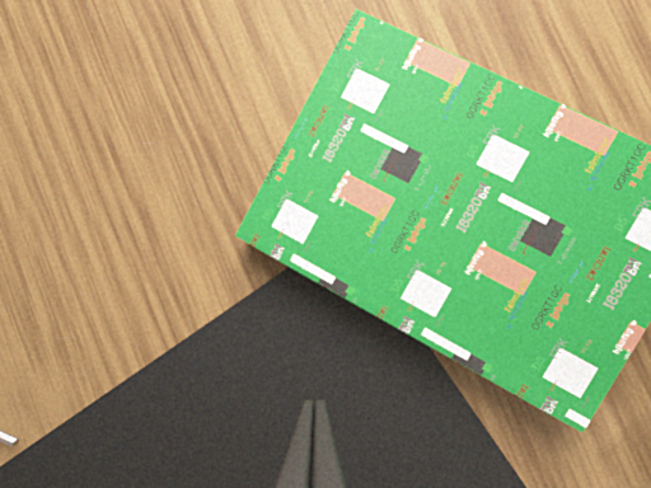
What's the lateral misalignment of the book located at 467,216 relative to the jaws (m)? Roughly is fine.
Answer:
From here, 0.09 metres to the right.
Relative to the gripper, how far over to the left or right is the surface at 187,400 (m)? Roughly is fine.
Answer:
My estimate is 0.10 metres to the left.
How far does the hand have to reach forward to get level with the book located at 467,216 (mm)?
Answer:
103 millimetres along the approach axis.
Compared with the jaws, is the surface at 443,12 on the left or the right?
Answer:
That's right.
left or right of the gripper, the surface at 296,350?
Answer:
Should be left.
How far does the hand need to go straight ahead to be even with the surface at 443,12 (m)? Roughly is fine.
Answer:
0.17 metres in the pointing direction.
